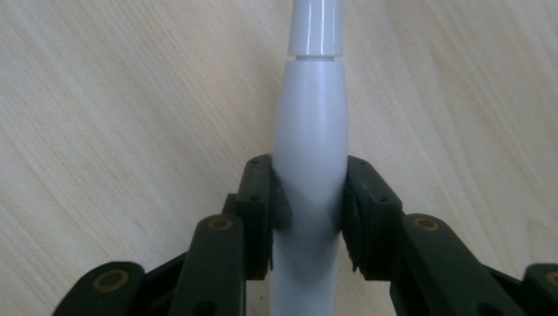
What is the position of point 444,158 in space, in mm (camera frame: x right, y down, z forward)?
(82, 0, 139)

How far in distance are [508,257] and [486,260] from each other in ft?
0.040

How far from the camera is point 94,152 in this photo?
12.9 cm

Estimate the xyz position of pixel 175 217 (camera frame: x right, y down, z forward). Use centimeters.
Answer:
(-4.9, 2.8, 13.5)

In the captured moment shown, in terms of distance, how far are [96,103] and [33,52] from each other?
0.106ft

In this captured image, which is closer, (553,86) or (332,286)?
(332,286)

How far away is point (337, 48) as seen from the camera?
0.079m

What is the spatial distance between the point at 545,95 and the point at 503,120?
0.076 feet

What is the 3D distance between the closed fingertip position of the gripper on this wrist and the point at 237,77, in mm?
55

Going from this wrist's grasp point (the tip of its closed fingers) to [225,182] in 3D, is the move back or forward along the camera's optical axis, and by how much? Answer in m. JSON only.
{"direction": "forward", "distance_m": 0.022}

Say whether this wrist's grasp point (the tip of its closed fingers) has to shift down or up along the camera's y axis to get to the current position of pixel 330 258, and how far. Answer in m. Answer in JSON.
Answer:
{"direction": "down", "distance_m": 0.025}

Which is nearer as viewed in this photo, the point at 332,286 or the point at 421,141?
the point at 332,286

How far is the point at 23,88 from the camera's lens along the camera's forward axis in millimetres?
123

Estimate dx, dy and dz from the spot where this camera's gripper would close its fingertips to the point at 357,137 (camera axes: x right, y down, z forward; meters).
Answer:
(0.029, -0.018, 0.023)

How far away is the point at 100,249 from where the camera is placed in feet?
0.445

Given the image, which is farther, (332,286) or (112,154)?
(112,154)

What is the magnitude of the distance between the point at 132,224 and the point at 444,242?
12.9cm

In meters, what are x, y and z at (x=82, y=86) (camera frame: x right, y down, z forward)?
(-0.086, -0.032, 0.124)

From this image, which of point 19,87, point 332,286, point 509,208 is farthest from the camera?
point 509,208

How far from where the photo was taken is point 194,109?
5.07 inches

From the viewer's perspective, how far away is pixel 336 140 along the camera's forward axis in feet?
0.273

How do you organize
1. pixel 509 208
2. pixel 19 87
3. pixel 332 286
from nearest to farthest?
pixel 332 286, pixel 19 87, pixel 509 208

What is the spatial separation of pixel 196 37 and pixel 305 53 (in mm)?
68

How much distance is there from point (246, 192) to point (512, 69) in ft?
0.470

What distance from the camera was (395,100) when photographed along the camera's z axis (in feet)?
0.439

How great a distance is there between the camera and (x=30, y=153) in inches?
5.01

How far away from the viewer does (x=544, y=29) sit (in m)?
0.134
